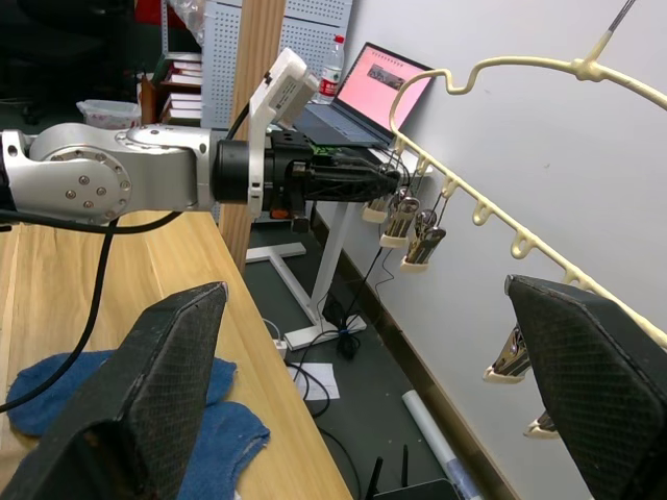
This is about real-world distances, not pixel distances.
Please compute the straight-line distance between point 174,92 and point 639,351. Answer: 161 centimeters
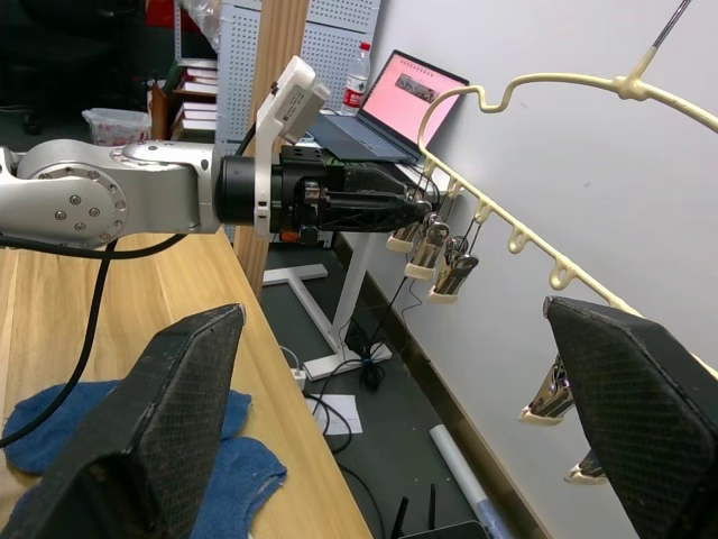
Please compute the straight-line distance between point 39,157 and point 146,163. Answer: 5 centimeters
